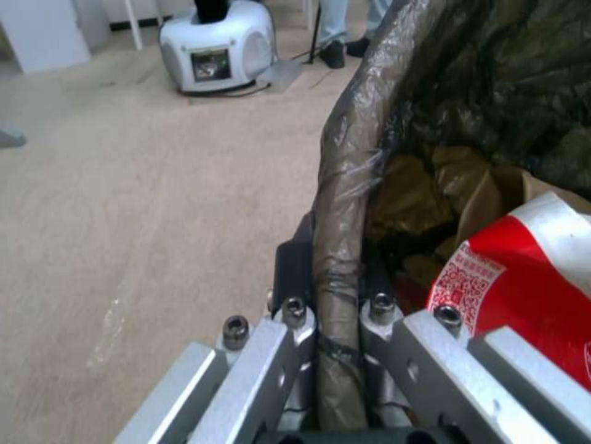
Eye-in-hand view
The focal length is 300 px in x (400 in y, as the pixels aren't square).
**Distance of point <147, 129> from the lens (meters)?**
1.123 meters

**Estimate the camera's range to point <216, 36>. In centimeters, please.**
122.7 centimeters

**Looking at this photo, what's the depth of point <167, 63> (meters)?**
1.313 meters

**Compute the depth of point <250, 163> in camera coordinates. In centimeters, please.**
91.5 centimeters

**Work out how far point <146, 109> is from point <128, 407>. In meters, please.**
1.031 meters

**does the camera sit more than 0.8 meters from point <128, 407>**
no

